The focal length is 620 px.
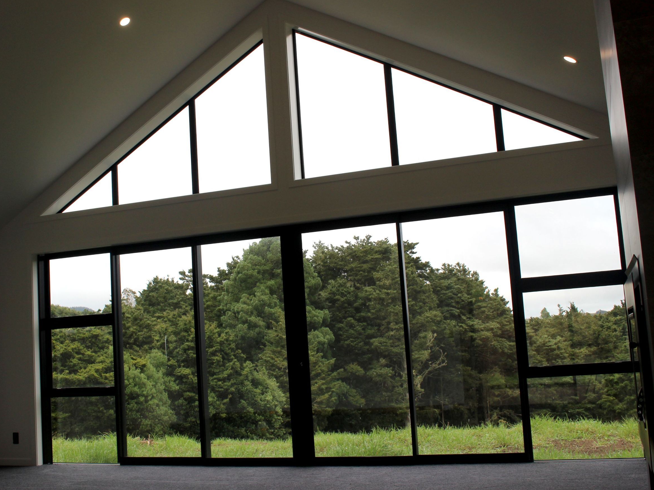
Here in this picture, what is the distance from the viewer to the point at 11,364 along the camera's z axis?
7018 mm

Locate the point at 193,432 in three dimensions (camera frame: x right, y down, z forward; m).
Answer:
(-1.38, 1.94, 6.38)

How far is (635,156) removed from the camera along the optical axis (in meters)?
2.46

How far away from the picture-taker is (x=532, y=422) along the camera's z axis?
555 centimetres

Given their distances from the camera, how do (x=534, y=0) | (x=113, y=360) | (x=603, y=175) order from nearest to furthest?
1. (x=534, y=0)
2. (x=603, y=175)
3. (x=113, y=360)

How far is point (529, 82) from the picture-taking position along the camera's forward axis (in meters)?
5.66

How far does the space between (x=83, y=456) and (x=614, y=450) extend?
5.36m

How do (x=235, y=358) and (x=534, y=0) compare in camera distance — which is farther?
(x=235, y=358)

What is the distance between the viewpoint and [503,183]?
570 cm

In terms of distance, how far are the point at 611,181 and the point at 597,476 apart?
2453 mm

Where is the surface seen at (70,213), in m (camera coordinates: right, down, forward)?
(-2.93, -0.36, 6.97)

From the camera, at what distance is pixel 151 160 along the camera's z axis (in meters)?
6.91

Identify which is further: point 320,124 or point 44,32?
point 320,124

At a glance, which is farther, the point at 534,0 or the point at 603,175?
the point at 603,175

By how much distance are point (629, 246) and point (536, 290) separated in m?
2.36

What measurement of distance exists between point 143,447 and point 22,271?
2.51 meters

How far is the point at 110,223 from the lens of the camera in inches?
268

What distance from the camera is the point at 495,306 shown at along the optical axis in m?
5.70

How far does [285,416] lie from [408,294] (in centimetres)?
172

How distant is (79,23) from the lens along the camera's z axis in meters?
5.24

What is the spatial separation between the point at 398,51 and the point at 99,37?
2.83 metres

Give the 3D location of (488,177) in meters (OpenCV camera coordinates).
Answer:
(1.48, -0.62, 5.75)

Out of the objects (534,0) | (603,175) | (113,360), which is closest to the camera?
(534,0)
